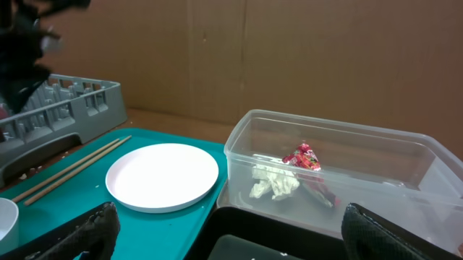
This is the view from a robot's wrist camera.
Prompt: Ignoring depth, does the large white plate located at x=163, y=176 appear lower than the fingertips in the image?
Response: No

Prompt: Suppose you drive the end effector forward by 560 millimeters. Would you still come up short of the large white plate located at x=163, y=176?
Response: No

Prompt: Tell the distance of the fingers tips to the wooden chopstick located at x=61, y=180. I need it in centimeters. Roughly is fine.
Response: 41 centimeters

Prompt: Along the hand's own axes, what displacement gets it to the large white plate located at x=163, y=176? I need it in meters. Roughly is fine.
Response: Left by 0.12 meters / down by 0.18 meters / forward by 0.27 meters

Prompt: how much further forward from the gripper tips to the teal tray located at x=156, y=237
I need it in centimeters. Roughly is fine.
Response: 15 centimeters

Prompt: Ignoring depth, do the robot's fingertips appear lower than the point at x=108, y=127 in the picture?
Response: Yes

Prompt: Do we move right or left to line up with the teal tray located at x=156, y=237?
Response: Left

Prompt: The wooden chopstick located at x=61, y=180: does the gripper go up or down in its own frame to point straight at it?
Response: Down

